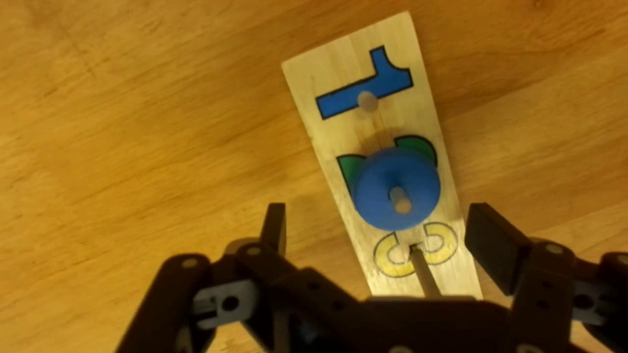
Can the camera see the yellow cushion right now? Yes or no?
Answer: no
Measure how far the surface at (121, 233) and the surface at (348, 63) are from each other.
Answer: approximately 14.3 cm
